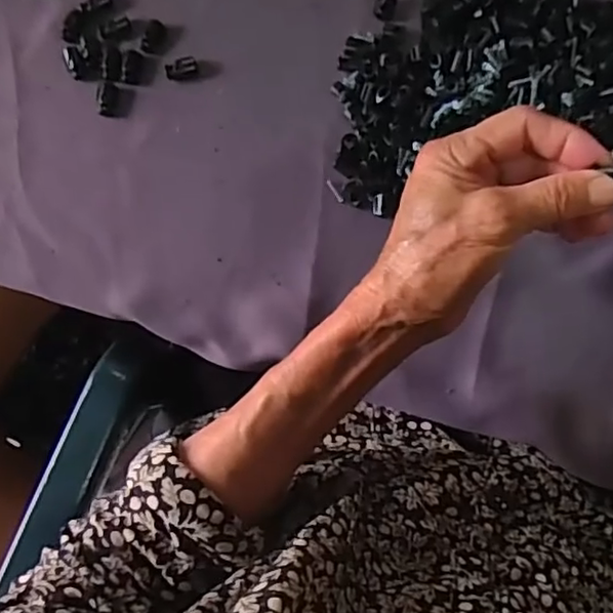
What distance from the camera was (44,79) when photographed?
1.353ft

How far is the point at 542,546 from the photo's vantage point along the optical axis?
13.26 inches

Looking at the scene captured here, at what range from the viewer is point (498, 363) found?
39.3cm

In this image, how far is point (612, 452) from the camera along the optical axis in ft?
1.264

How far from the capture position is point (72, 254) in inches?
15.72

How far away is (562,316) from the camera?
0.399 metres

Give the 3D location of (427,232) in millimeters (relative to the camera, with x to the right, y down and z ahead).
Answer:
(53, -32, 278)

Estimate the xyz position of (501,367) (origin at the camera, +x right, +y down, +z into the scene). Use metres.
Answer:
(0.120, 0.038, 0.393)

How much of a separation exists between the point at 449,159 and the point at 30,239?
0.269 meters

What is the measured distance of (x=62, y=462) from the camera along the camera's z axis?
1.300 feet

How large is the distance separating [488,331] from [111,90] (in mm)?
286

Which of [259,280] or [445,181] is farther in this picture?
[259,280]

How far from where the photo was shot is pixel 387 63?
1.307 feet

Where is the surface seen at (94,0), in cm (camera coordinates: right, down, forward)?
(-14.0, -20.2, 41.4)

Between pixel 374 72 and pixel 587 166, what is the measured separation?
0.544 feet

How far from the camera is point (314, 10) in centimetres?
41.9

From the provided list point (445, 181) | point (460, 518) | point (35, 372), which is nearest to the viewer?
point (445, 181)

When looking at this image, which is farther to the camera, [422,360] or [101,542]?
[422,360]

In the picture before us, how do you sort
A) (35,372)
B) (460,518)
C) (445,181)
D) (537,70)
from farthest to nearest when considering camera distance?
(35,372) > (537,70) > (460,518) > (445,181)

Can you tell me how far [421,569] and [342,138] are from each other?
0.255m

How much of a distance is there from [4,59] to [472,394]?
0.372 meters

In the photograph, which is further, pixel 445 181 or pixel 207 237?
pixel 207 237

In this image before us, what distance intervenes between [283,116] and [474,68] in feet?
0.397
